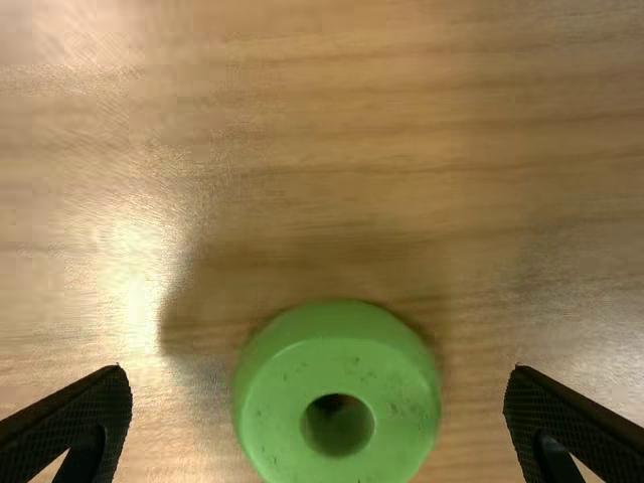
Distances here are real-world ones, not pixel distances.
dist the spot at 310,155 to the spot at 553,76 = 6.3 centimetres.
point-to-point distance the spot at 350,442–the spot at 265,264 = 5.0 centimetres.
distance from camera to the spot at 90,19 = 9.1 centimetres.
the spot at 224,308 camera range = 10.8 centimetres.
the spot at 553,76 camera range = 9.5 centimetres.
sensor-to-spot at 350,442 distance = 9.8 centimetres.
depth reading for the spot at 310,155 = 9.9 centimetres.
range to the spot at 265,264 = 10.5 centimetres.
